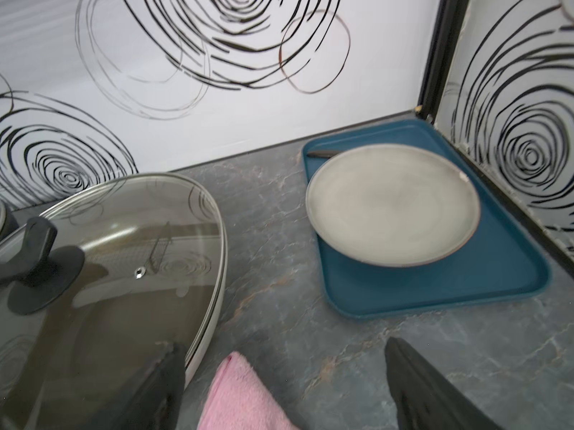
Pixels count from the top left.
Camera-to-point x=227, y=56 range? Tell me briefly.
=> 16.0 inches or so.
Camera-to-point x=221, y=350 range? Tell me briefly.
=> 10.1 inches or so.
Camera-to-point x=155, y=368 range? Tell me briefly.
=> 3.0 inches or so.
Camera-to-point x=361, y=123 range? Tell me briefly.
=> 19.7 inches or so.
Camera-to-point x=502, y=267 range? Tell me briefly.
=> 9.9 inches or so.
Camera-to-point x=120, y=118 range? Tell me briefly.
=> 17.9 inches or so.
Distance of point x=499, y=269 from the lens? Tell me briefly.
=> Roughly 9.9 inches from the viewpoint.
